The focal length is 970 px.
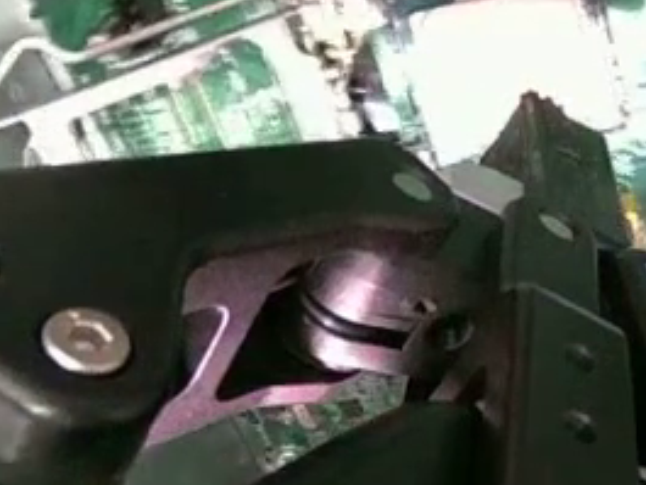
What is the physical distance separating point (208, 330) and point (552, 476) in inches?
1.60

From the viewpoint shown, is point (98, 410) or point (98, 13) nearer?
point (98, 410)

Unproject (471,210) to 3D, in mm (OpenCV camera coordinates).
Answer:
(20, -4, 127)

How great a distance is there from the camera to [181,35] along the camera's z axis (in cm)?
19.8

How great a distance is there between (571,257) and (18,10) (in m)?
0.140

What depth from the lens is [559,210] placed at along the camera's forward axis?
0.413ft

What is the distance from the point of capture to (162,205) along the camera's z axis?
0.094 metres

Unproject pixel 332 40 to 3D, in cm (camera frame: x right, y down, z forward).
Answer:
(0.2, -4.0, 19.1)

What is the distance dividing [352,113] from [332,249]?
0.095 meters

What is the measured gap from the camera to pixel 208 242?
9.2 cm

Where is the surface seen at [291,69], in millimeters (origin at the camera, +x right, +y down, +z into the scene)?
(-6, -35, 197)

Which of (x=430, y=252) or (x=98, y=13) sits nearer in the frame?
(x=430, y=252)

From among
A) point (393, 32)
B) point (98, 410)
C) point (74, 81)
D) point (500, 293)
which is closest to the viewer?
point (98, 410)

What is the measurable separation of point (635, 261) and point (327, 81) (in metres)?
0.087

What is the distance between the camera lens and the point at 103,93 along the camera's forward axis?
18.7 centimetres

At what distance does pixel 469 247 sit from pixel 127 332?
2.10 inches

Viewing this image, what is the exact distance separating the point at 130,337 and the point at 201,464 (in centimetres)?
17.1

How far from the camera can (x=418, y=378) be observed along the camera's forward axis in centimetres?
11.5

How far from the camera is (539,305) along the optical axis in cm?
9.8

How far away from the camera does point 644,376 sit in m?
0.107

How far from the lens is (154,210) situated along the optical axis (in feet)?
0.305

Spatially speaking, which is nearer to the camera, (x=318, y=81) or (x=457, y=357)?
(x=457, y=357)

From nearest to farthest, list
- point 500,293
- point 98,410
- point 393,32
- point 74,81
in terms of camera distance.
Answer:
point 98,410, point 500,293, point 393,32, point 74,81
